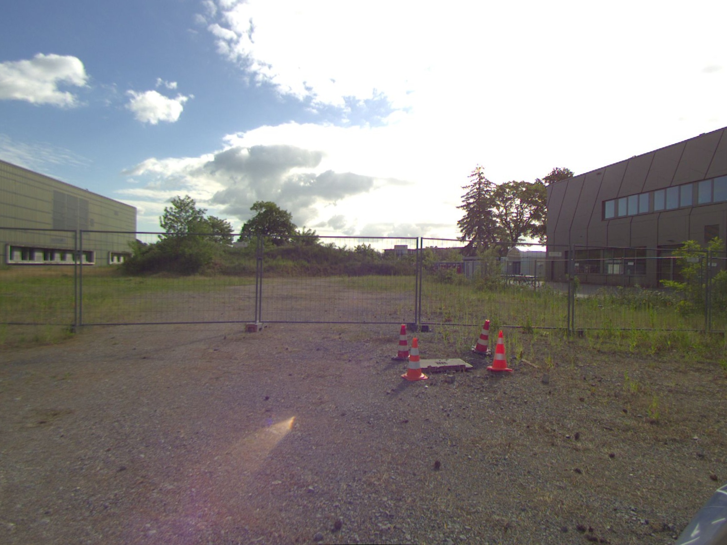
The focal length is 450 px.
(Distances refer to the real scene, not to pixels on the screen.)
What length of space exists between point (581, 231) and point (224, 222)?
53.1 m

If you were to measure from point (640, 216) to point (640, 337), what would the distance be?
97.8ft

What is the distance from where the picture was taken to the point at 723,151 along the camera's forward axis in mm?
27845

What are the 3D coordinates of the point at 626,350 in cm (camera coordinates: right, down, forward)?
(455, 130, 776)

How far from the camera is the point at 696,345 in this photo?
348 inches

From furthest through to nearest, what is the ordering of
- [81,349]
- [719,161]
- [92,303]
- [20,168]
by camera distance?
[20,168], [719,161], [92,303], [81,349]

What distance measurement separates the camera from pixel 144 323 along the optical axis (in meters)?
9.38

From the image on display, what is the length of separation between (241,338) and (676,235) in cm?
3354

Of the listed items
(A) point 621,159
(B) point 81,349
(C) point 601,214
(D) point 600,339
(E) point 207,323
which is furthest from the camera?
(C) point 601,214

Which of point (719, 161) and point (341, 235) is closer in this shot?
point (341, 235)

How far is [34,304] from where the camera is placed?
13.0 metres

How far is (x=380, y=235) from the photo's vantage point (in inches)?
390

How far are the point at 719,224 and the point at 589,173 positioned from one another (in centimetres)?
1424

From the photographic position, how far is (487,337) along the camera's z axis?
27.2ft

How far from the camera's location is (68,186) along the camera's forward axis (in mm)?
54399

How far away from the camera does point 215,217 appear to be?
240ft

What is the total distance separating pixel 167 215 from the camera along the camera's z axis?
44.7m

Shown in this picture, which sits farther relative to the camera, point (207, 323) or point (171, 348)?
point (207, 323)

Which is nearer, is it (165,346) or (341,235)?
(165,346)

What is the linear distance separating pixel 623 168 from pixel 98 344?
130 feet

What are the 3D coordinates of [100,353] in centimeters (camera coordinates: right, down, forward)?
(-410, 121, 710)

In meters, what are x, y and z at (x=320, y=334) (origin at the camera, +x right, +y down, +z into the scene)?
(-0.86, 1.19, 9.02)

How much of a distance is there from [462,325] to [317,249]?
56289mm
